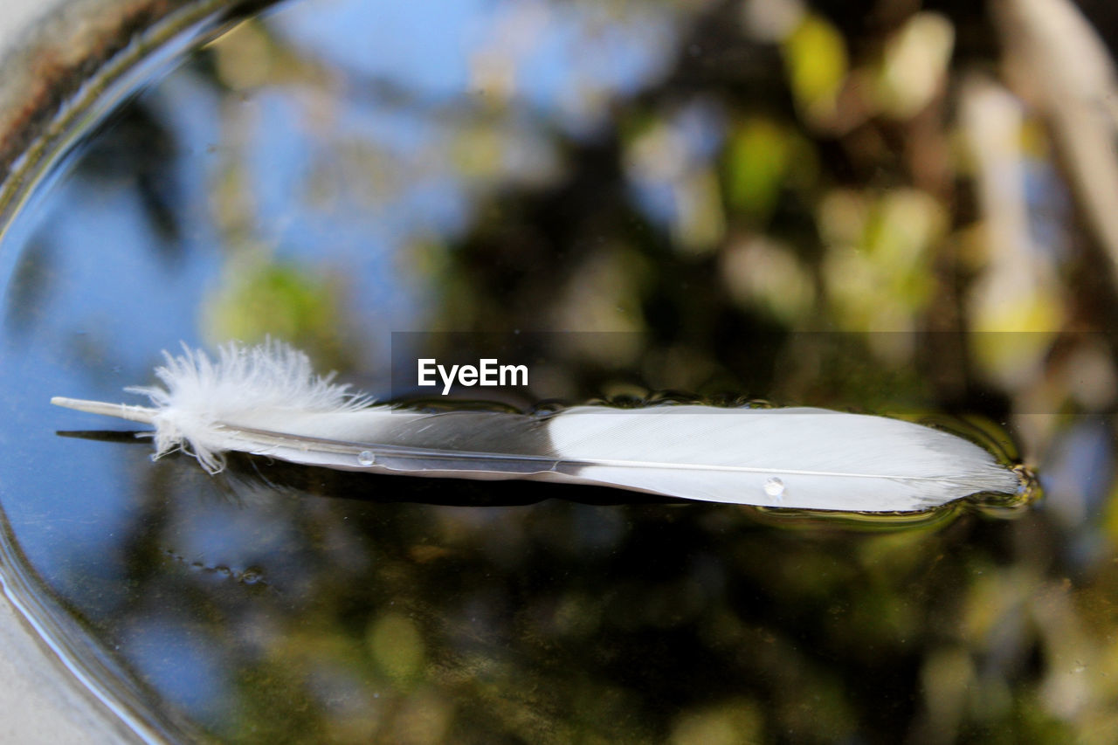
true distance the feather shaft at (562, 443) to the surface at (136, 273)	2 inches.
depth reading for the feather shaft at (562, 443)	5 inches.
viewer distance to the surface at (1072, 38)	6 inches.
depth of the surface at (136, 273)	5 inches.
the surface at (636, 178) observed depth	6 inches.
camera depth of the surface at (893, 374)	5 inches.
